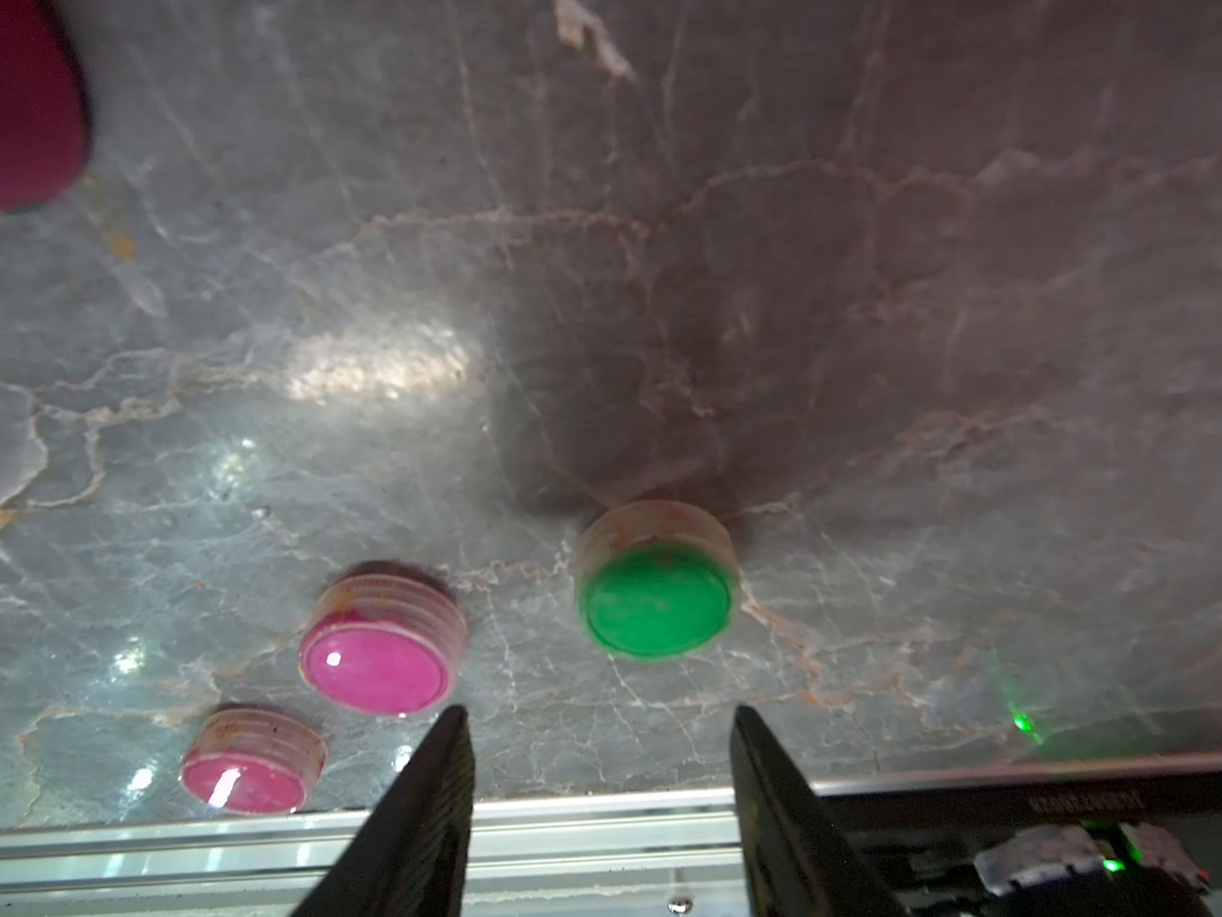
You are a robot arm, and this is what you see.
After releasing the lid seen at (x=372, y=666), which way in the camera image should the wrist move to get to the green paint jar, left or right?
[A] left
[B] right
[B]

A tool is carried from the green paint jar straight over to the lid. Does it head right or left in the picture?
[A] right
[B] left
[B]

